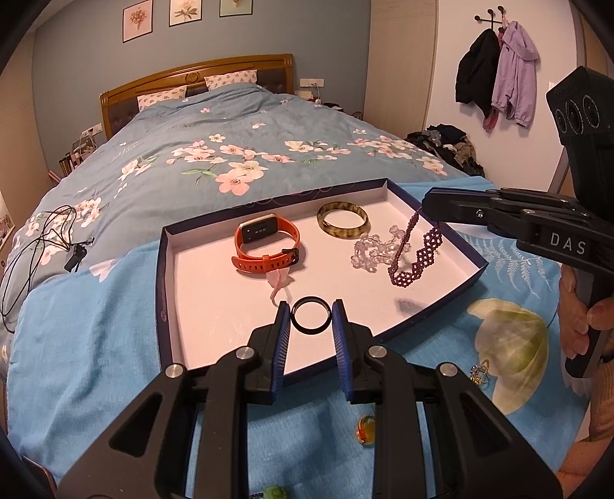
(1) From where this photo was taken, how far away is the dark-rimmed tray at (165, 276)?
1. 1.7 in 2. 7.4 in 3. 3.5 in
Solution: 2
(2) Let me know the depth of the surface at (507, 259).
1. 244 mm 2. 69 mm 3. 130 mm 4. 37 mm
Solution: 1
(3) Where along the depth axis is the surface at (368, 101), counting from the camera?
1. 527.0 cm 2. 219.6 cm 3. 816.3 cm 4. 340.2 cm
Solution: 2
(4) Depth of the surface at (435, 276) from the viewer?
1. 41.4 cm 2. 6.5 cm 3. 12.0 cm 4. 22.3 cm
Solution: 4
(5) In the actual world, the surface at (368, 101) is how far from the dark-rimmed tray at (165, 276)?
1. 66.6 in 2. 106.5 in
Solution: 2
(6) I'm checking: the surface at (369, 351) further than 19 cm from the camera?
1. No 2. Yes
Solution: 1
